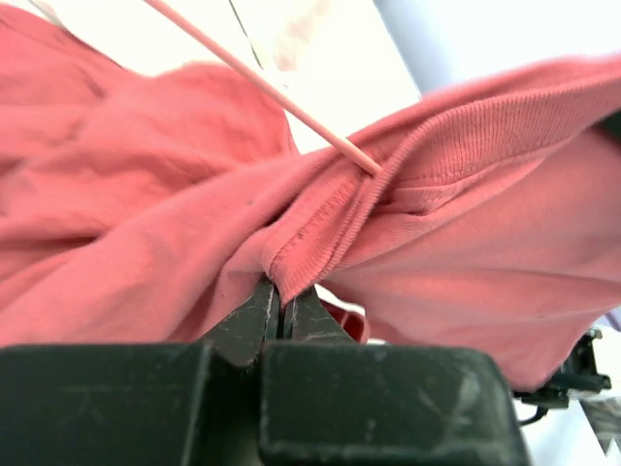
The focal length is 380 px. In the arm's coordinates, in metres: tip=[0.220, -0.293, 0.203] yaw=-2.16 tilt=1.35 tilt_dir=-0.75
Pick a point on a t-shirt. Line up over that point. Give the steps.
T-shirt: pixel (320, 227)
Going straight down, the gripper lands at: (289, 279)
Gap right in the image ≈ -0.010 m (as if seen from straight overhead; perspective puts the point's pixel right of the landing spot)
Gap up in the image ≈ 0.008 m
Image right, in the arm's axes = (cos(yaw), sin(yaw)) = (cos(-2.16), sin(-2.16)) = (-0.556, -0.831)
Image up, in the arm's axes = (-sin(yaw), cos(yaw)) = (0.831, -0.556)
Move = gap right * image right + gap up * image up = -0.010 * (-0.556, -0.831) + 0.008 * (0.831, -0.556) = (0.012, 0.004) m
Goal = tip + move = (0.220, -0.293) + (0.012, 0.004) = (0.232, -0.289) m
Distance to move = sqrt(0.012^2 + 0.004^2) = 0.013 m
Lined up before the move (within 0.02 m)? 0.013 < 0.02, so yes
